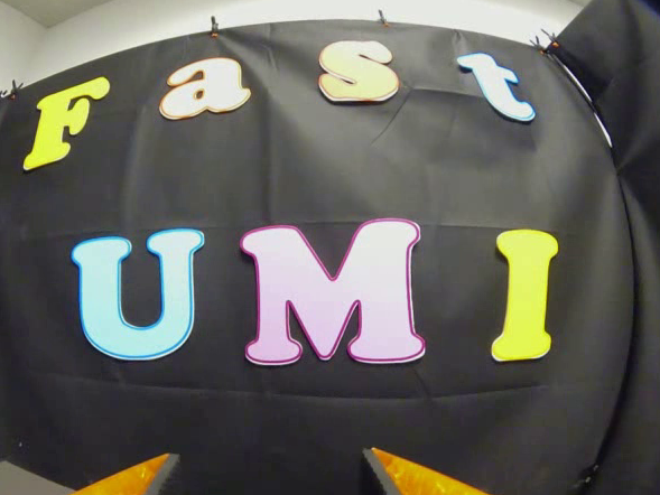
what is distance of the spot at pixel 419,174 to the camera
77.5 centimeters

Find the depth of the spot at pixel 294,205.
76.3 centimeters

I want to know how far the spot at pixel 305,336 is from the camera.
71.3 centimeters

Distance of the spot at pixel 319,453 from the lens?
65.6 centimeters

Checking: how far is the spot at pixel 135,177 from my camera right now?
77.1 centimeters

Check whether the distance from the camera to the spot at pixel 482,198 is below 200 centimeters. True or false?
true

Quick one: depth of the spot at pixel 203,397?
67.8 centimeters

